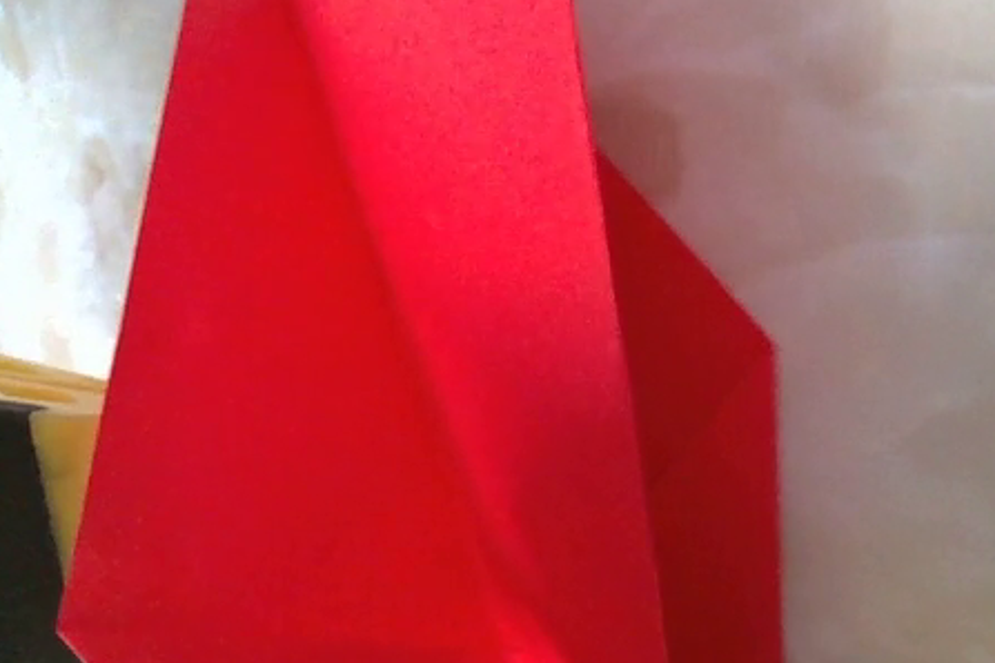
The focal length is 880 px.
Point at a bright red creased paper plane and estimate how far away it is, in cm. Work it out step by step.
Position in the image: (435, 466)
Edges: (110, 387), (773, 387)
Size in the image = 773 - 110 = 663 px
Physical size ~ 7.8 cm
Distance from the camera = focal length * physical size / size in the image = 880 * 7.8 / 663 = 10.4 cm
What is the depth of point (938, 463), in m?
0.087
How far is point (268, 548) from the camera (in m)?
0.108
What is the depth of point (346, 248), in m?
0.117
